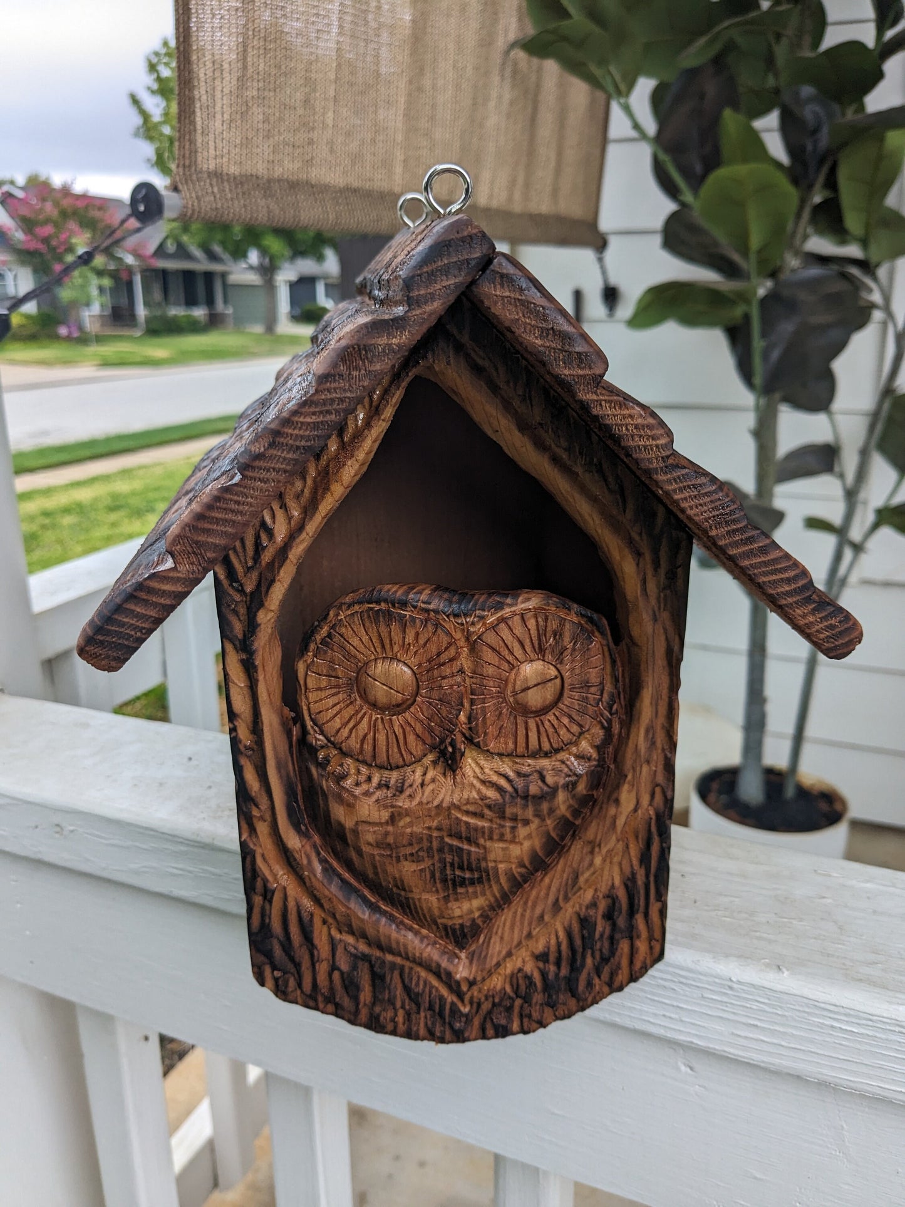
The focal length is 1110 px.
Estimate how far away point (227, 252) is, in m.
0.838
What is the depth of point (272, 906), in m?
0.426
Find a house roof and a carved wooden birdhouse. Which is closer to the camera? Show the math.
House roof: at (368, 366), depth ≈ 34.9 cm
Carved wooden birdhouse: at (454, 649), depth ≈ 39.6 cm
Comparison: 34.9 < 39.6
Closer: house roof
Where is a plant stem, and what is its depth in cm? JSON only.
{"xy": [759, 611], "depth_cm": 98.8}
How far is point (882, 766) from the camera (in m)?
1.273
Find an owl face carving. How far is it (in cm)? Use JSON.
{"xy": [453, 743], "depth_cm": 40.4}
